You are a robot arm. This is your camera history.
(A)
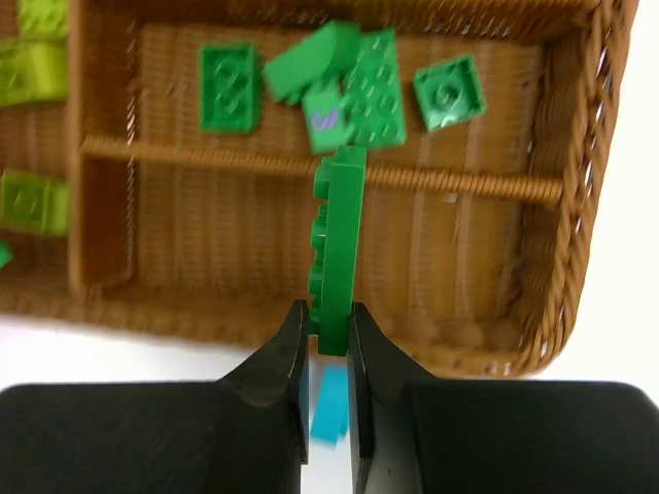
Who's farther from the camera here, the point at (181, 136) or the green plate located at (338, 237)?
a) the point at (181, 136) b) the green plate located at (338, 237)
a
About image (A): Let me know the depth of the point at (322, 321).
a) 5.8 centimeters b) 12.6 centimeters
b
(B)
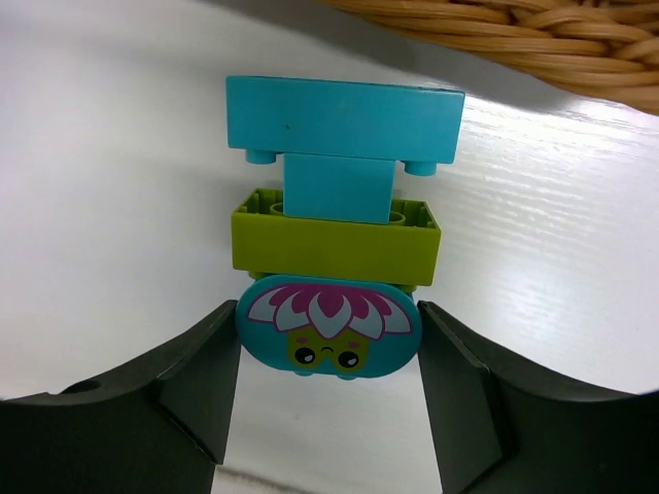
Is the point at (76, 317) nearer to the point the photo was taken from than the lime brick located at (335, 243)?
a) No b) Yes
a
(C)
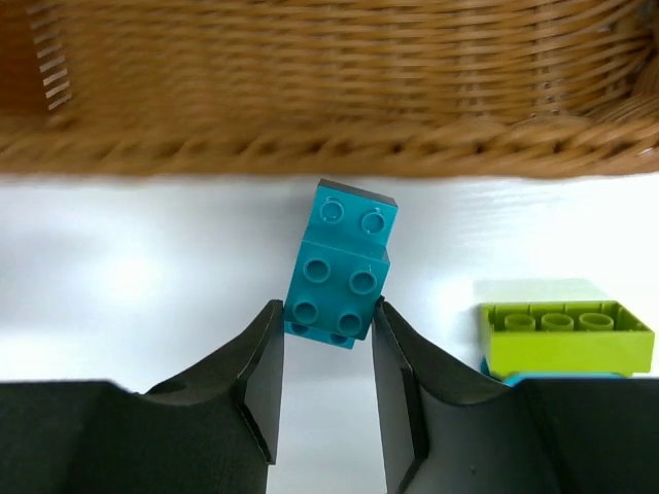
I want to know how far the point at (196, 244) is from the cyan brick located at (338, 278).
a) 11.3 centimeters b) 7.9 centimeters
a
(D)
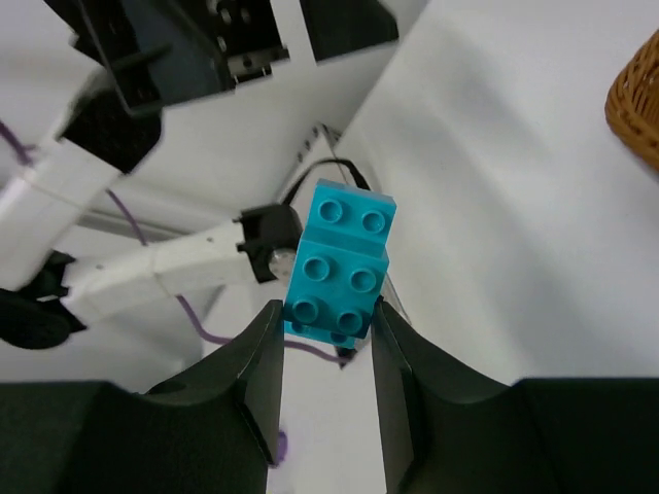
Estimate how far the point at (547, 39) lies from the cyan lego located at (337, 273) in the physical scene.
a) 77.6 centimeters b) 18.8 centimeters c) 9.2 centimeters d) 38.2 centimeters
d
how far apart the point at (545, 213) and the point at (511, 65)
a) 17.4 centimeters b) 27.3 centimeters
a
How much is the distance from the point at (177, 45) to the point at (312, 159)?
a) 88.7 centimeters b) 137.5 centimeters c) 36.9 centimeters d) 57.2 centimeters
d
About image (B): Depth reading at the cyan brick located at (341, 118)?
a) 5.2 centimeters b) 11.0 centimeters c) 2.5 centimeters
b
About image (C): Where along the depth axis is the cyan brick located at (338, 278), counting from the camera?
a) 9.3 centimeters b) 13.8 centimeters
b
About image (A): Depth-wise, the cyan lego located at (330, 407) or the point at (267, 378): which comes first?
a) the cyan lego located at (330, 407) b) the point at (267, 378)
b
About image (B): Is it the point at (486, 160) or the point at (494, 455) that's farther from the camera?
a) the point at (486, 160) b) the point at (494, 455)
a
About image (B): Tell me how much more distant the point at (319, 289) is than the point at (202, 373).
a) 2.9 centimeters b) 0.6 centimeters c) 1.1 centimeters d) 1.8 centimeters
a
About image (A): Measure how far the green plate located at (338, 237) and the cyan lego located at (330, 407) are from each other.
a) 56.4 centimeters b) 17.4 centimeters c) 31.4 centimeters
b
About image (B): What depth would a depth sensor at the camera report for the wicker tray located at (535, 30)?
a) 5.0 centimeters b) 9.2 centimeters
b
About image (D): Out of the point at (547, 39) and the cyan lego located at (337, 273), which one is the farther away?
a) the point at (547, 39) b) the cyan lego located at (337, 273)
a
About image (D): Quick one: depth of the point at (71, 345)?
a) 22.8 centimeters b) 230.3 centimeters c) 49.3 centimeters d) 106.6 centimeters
d
